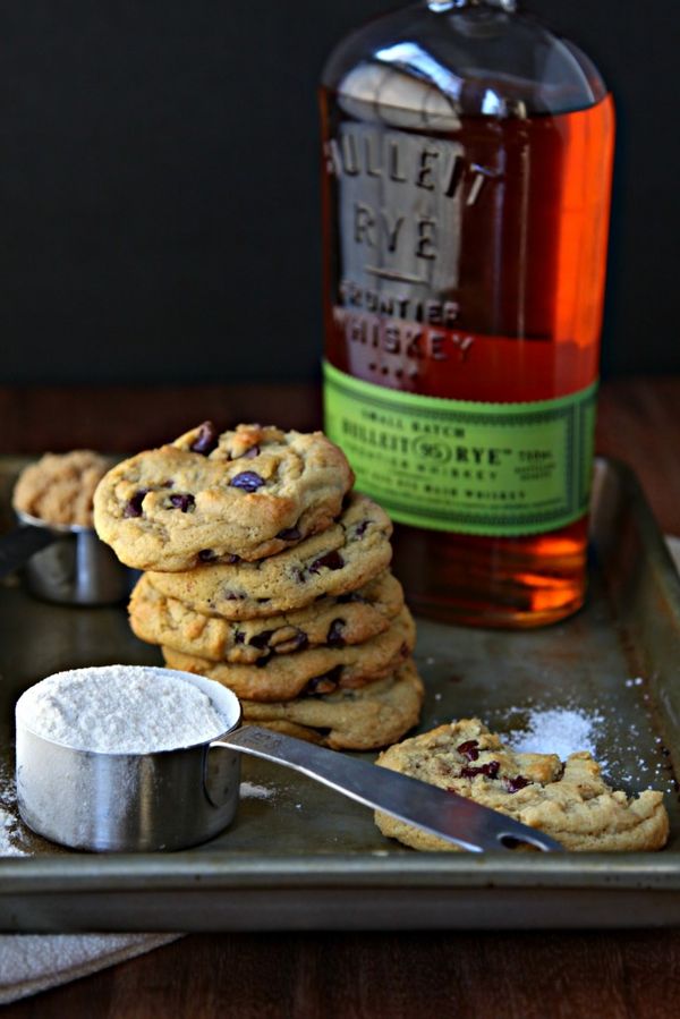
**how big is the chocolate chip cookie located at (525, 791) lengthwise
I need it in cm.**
8.5 cm

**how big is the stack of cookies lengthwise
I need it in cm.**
11.6 cm

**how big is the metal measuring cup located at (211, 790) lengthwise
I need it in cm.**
15.3 cm

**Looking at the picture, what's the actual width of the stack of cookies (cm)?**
7.9 cm

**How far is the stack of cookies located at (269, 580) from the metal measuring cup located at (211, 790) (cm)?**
7.3 cm

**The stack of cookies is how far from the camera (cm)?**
72.5 cm

